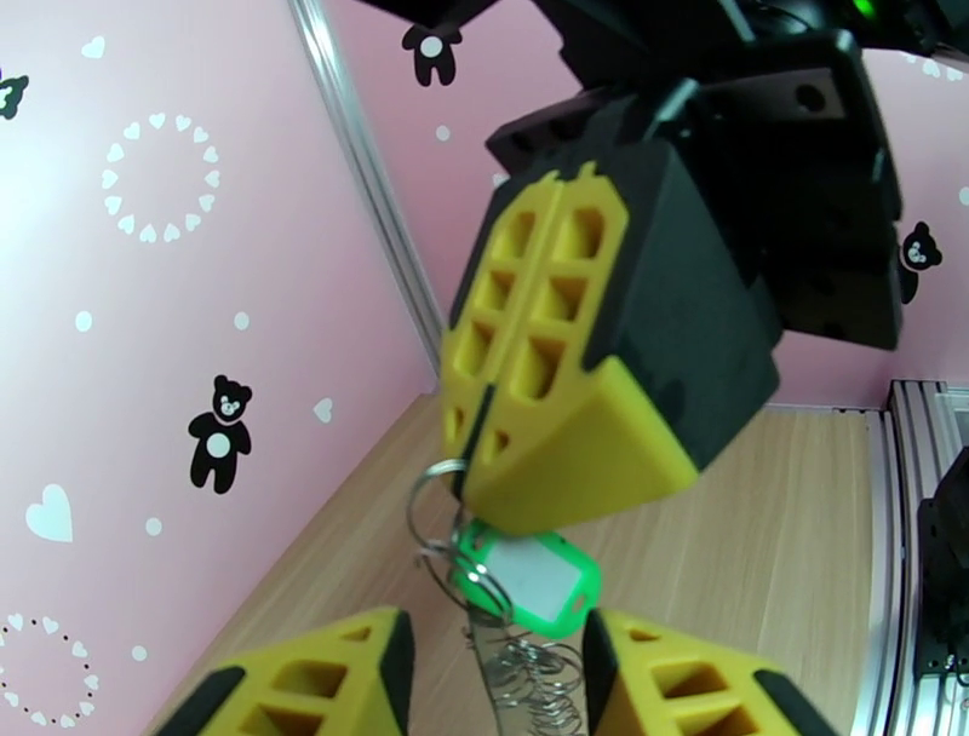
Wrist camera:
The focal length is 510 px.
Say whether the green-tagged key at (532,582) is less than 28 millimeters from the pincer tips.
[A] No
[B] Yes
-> B
